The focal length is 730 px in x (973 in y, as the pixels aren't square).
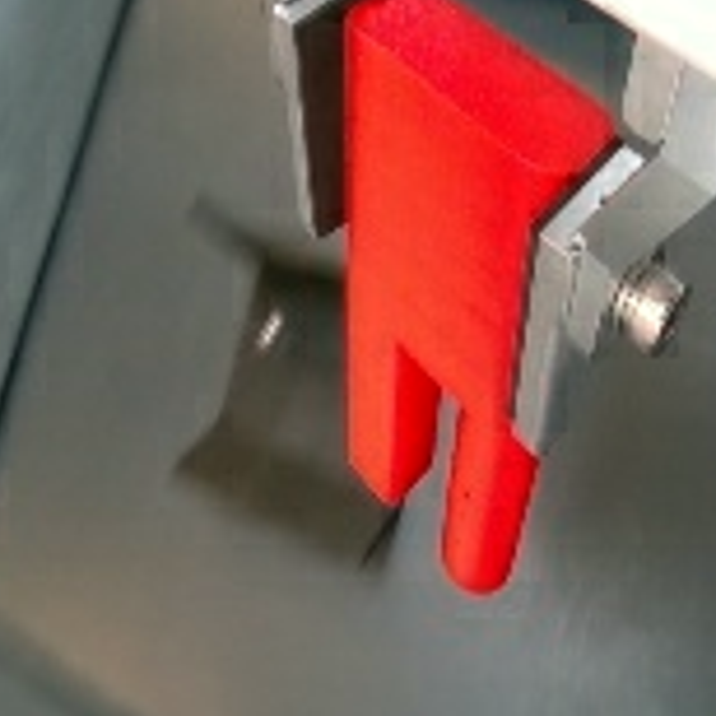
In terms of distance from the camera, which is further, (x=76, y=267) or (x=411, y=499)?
(x=76, y=267)

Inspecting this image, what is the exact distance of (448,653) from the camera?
358 mm

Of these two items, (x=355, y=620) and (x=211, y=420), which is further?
(x=211, y=420)

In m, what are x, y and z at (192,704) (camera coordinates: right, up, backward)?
(-0.094, -0.148, -0.409)

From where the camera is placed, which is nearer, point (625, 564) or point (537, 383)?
point (537, 383)

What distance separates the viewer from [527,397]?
13.3 centimetres

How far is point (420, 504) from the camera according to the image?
0.378m

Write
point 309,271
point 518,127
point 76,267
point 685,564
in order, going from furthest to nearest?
point 76,267
point 309,271
point 685,564
point 518,127

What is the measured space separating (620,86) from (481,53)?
0.281 meters

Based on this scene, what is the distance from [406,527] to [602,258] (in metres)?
0.283

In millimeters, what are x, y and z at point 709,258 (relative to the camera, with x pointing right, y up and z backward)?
(171, 37, -345)

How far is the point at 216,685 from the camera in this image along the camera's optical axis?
1.329 ft

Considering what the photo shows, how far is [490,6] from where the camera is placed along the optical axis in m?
0.418

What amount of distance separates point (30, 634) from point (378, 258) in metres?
0.401

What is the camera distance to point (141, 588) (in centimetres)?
43.6

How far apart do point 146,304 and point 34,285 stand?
0.094m

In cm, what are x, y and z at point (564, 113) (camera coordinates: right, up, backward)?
(3.5, 3.1, -12.3)

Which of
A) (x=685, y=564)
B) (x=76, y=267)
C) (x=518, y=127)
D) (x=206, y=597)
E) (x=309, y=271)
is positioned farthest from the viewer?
(x=76, y=267)

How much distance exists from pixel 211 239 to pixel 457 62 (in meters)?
0.351

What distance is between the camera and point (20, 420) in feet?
1.633

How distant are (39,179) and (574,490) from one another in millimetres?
383

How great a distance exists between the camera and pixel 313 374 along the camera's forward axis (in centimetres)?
40.9

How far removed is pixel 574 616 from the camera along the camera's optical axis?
1.108ft
